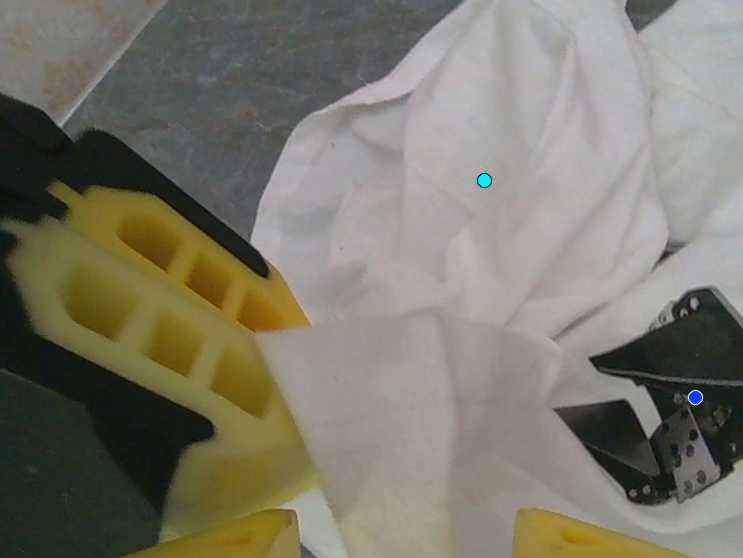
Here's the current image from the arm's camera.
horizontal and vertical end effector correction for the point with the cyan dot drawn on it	34 mm right, 26 mm up
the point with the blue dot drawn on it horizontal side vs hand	Right
